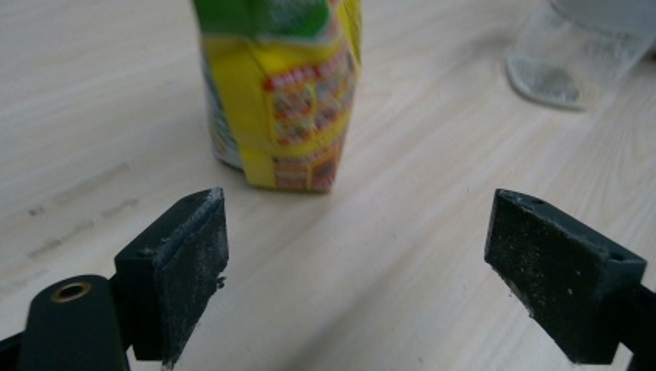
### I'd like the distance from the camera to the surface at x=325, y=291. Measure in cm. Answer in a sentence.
The surface at x=325, y=291 sits about 16.4 cm away.

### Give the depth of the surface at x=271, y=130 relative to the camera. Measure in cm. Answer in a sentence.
Its depth is about 13.7 cm.

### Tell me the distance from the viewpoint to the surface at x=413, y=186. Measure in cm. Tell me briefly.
Around 21.0 cm.

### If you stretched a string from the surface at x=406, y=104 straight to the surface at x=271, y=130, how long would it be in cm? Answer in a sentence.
The distance is about 15.4 cm.

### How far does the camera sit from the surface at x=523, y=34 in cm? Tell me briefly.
About 28.5 cm.

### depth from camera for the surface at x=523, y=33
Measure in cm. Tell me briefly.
Depth: 28.6 cm.

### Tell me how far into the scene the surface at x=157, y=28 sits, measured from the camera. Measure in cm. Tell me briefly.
28.3 cm.

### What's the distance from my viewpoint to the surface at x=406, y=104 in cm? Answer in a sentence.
It's roughly 26.0 cm from the lens.

